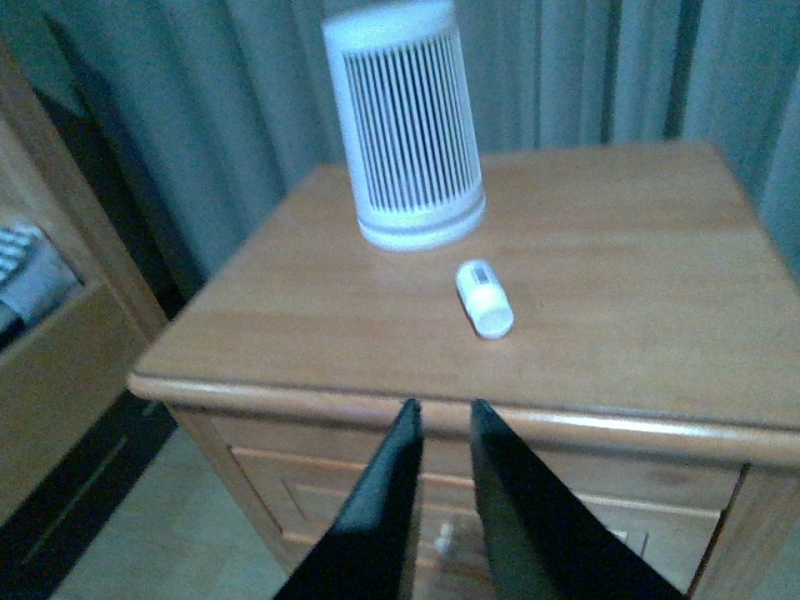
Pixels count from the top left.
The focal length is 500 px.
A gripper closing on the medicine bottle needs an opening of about 3.2cm.
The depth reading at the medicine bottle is 36.4cm.
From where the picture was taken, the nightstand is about 39.7cm away.
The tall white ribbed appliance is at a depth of 43.6cm.
